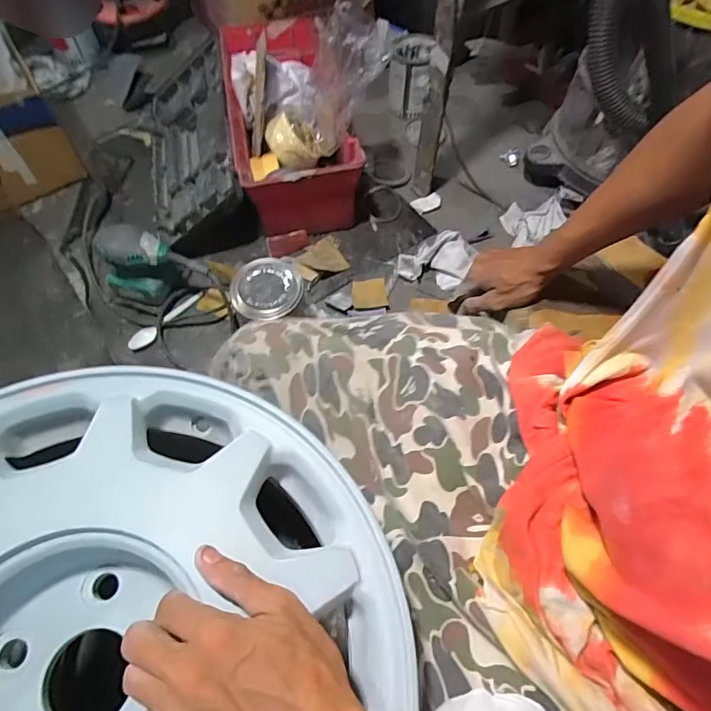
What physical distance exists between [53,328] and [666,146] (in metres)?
0.853

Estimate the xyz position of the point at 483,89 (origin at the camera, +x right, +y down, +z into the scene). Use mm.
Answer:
(315, -654, 1177)

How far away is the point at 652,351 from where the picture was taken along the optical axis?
0.355m

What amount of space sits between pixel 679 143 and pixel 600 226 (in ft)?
0.339

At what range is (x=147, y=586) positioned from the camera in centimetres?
35.5

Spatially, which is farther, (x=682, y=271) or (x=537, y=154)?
(x=537, y=154)

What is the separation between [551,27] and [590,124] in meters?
0.498

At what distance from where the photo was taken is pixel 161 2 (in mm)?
1175

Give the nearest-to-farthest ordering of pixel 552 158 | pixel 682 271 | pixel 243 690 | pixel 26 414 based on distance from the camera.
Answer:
pixel 243 690 → pixel 682 271 → pixel 26 414 → pixel 552 158

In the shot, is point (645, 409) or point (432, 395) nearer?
point (645, 409)

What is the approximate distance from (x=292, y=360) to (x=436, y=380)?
0.441ft

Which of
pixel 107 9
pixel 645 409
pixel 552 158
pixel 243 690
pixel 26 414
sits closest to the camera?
pixel 243 690

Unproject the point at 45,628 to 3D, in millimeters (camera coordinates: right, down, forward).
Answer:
(-220, 194, 339)

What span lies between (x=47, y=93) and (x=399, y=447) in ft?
4.005

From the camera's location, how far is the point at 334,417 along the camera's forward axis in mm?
438

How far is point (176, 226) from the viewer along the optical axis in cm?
84.6

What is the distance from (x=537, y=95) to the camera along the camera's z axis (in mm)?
1057

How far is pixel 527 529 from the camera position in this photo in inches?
14.35

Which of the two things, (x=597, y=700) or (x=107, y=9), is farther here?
(x=107, y=9)

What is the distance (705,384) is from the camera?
11.04 inches

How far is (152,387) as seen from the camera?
39.2 centimetres

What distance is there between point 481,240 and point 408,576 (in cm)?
67.3

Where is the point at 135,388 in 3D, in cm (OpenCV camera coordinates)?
(-17.9, 2.7, 39.0)
